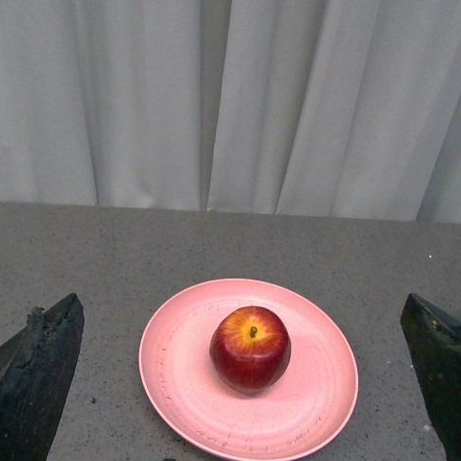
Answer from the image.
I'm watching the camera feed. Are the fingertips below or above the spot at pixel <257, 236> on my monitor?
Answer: Below.
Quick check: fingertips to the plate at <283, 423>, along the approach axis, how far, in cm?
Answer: 14.8cm.
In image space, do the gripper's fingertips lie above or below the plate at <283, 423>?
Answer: Above.
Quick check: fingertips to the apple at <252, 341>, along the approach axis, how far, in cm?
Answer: 18.2cm.
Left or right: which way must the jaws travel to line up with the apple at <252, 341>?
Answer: Right.
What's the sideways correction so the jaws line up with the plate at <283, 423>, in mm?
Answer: 68mm to the right.
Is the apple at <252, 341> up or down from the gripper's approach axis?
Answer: Down.
